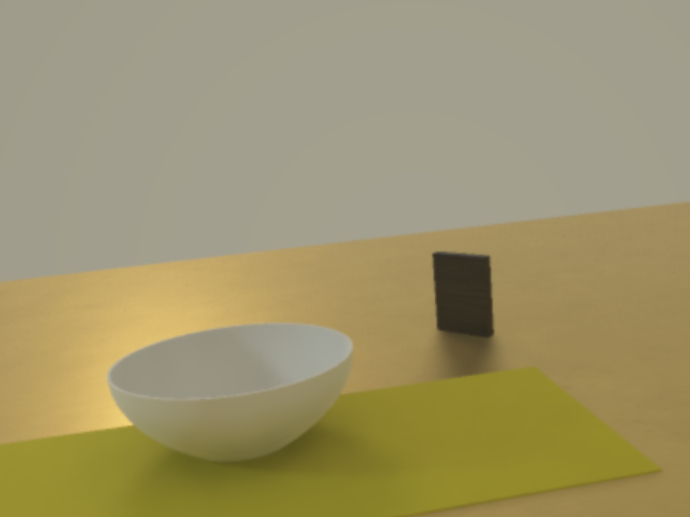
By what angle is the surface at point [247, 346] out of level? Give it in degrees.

About 69°.

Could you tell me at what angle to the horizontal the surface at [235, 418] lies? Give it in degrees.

About 70°.

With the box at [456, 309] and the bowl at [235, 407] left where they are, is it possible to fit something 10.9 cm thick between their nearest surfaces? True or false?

True.

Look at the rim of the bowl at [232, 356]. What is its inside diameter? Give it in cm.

About 15.4 cm.

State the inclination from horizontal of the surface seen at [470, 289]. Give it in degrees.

About 90°.

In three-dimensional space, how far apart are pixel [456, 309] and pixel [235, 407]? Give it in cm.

About 33.2 cm.

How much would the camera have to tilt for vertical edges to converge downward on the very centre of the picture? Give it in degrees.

About 79°.

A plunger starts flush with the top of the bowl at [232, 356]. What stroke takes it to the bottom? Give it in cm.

About 5.3 cm.

